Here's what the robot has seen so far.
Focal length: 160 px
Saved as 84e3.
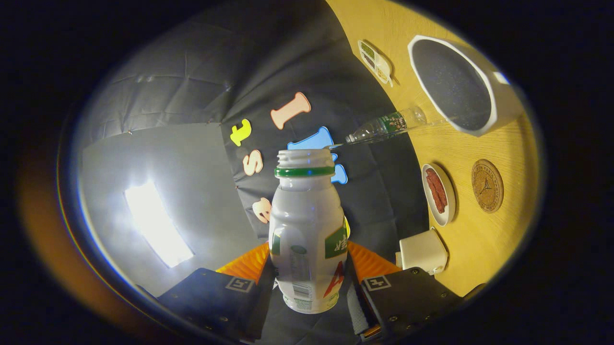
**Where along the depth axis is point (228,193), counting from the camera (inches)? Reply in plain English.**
The estimated depth of point (228,193) from the camera is 51.0 in.

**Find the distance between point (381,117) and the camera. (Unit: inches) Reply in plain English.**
From the viewpoint of this photo, point (381,117) is 13.3 in away.

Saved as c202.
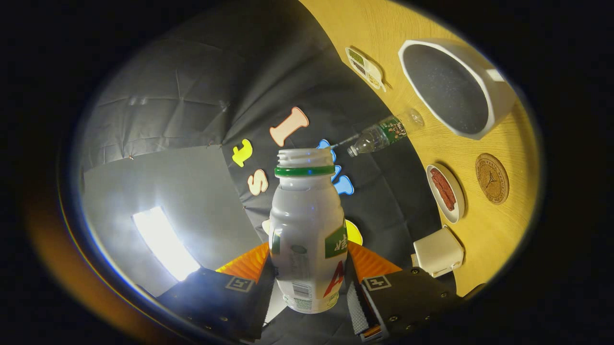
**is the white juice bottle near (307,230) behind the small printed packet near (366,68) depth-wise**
No

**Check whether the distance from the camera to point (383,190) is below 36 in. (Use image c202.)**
Yes

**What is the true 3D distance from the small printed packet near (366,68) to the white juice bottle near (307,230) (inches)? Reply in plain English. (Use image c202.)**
A string stretched from the small printed packet near (366,68) to the white juice bottle near (307,230) would measure 19.8 in.

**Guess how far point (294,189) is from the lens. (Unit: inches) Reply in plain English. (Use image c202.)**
Seen from the camera, point (294,189) lies at a depth of 3.6 in.

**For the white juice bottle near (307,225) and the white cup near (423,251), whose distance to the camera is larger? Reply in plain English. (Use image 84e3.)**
Given the white juice bottle near (307,225) and the white cup near (423,251), the farther one from the lens is the white cup.

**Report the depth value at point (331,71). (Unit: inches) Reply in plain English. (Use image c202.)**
Relative to the camera, point (331,71) sits at a depth of 27.8 in.

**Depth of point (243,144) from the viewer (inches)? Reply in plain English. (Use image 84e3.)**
As far as I can tell, point (243,144) is 44.2 in from the camera.

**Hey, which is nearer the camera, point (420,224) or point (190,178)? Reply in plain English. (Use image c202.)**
Between point (420,224) and point (190,178), the lens is nearest to point (420,224).

